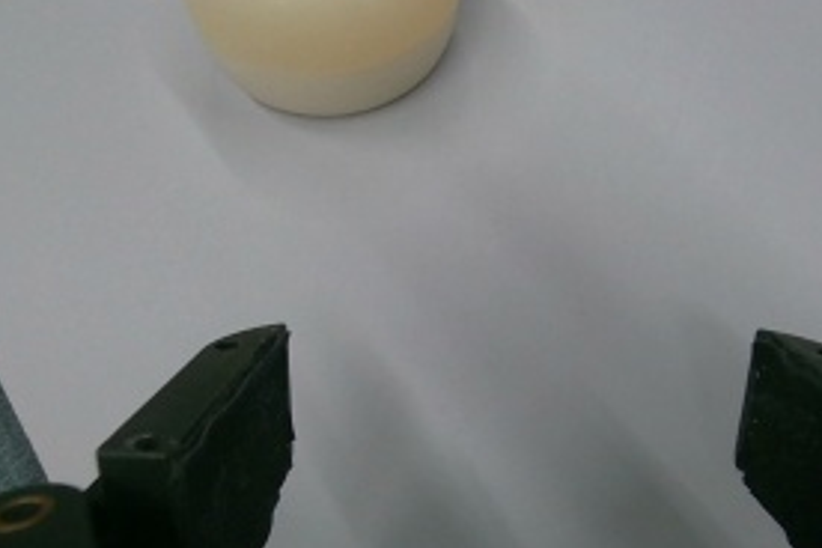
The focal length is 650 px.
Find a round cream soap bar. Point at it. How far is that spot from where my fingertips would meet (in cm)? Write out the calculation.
Where the fingertips would meet: at (502, 353), depth ~ 11.2 cm
Round cream soap bar: at (317, 25), depth ~ 13.9 cm
Forward = object depth - fingertip depth = 13.9 - 11.2 = 2.7 cm
Right of the fingertips ~ -3.8 cm
Down from the fingertips ~ -6.9 cm
Distance = sqrt(forward**2 + right**2 + down**2) = sqrt(2.7**2 + (-3.8)**2 + (-6.9)**2) = 8.3 cm
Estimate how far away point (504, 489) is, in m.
0.123
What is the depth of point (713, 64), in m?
0.161
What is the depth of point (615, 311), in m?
0.136
